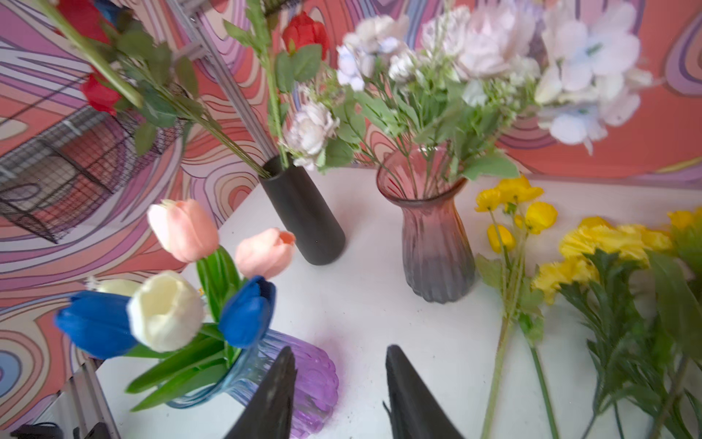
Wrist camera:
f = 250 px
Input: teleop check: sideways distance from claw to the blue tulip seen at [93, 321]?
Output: Something like 139 millimetres left.
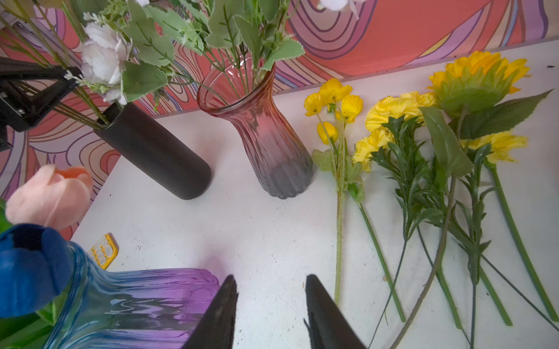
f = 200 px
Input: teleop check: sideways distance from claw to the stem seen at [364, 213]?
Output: Something like 144 millimetres right.
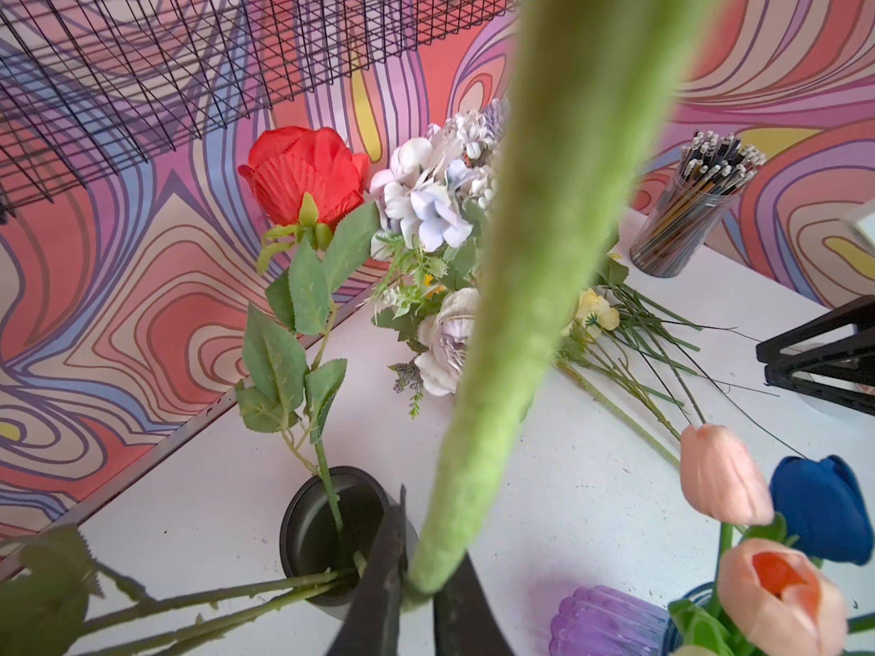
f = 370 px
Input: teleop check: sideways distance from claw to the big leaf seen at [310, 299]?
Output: Something like 58 millimetres left.
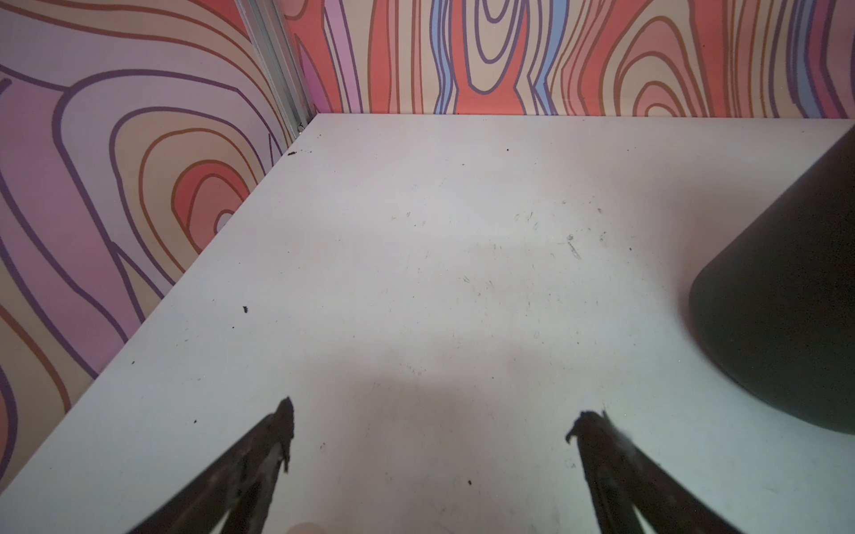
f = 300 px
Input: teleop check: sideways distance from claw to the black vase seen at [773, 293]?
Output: Something like 150 millimetres right.
